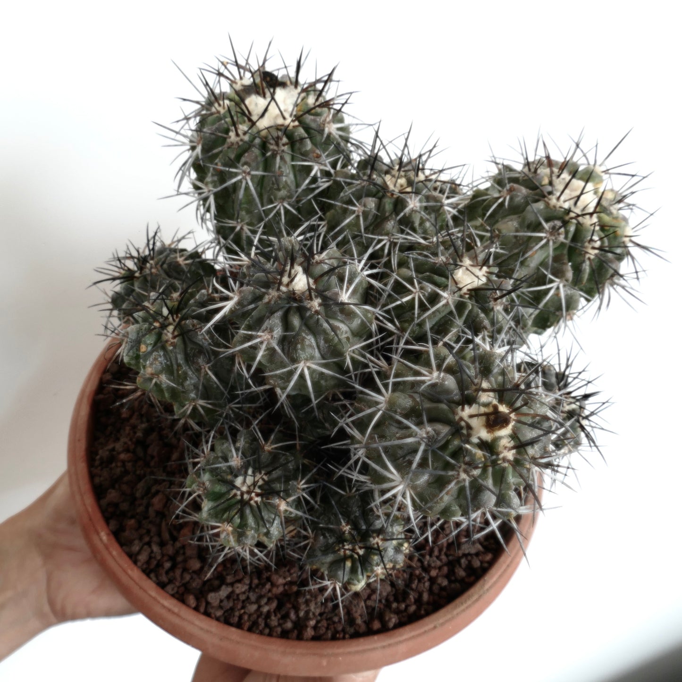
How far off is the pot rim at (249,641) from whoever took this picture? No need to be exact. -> approximately 39 centimeters
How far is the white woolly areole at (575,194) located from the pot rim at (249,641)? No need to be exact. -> approximately 24 centimeters
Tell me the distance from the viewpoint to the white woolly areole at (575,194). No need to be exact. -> approximately 39 centimeters
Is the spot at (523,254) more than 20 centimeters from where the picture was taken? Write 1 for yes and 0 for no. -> 1
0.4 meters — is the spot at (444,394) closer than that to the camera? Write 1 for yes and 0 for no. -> 1
